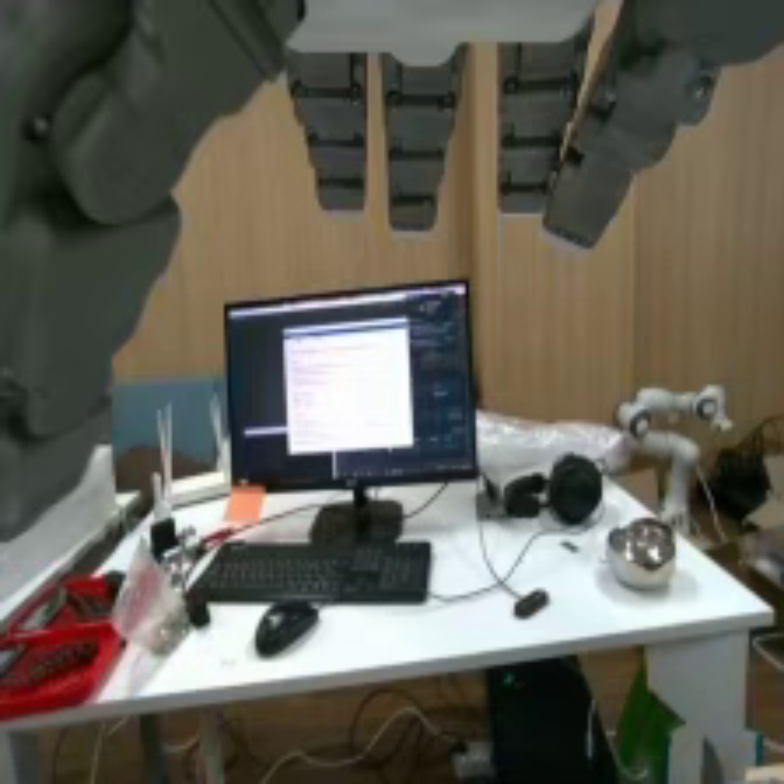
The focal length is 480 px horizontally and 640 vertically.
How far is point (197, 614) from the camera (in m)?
0.818
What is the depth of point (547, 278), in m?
2.596
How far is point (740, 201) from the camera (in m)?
2.860
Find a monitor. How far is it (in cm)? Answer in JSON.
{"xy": [355, 390], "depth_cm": 106.0}
